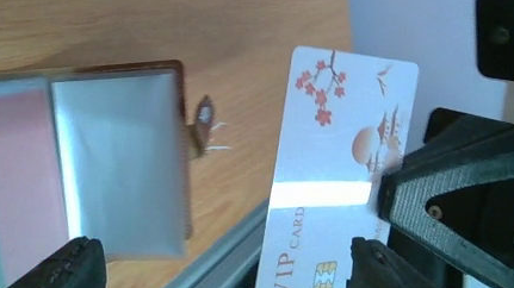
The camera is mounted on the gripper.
### What planar nudge makes the fingers point straight at the thin card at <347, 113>?
0.037 m to the right, 0.004 m up

### how much further forward from the fingertips to the wallet at <100, 150>
0.118 m

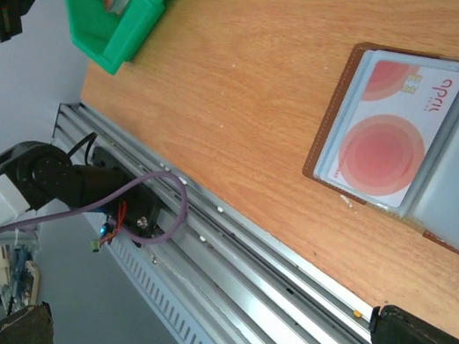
### What planar nudge makes the fingers point straight at the card holder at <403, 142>?
0.121 m to the right, 0.011 m up

### how much further forward from the fingertips to the card holder
0.141 m

